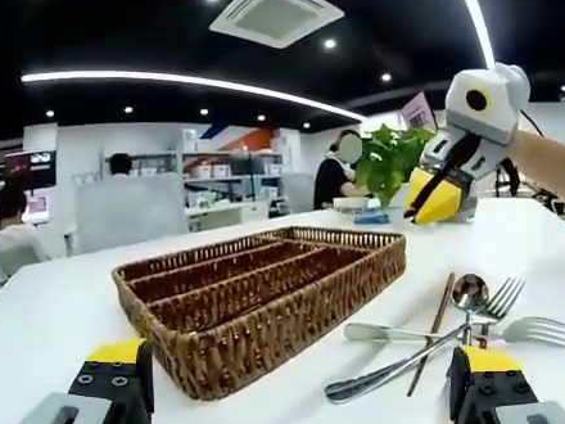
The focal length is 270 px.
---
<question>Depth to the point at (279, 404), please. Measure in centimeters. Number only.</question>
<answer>13.0</answer>
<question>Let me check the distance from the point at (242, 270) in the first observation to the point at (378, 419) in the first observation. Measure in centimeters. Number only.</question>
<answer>27.9</answer>
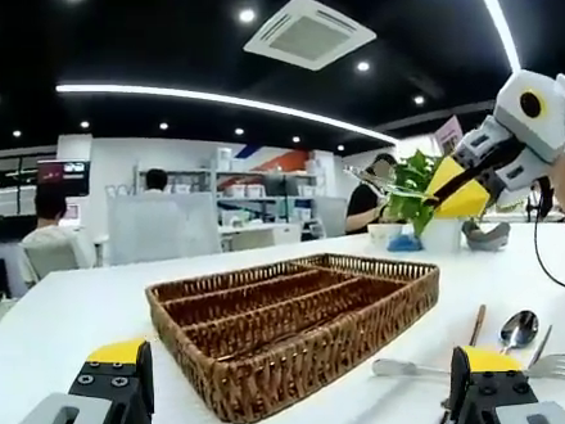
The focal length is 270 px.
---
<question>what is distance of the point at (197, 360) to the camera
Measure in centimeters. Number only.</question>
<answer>15.0</answer>
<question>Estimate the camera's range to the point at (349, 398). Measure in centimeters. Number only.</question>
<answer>14.7</answer>
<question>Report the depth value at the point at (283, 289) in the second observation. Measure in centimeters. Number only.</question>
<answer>36.8</answer>
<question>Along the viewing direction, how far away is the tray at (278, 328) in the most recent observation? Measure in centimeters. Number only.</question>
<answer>25.9</answer>
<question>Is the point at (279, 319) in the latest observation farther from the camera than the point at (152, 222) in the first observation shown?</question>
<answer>No</answer>
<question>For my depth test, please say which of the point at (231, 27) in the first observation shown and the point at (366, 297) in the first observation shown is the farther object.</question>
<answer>point at (231, 27) in the first observation shown</answer>
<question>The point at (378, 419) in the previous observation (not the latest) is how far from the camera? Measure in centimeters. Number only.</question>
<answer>10.6</answer>
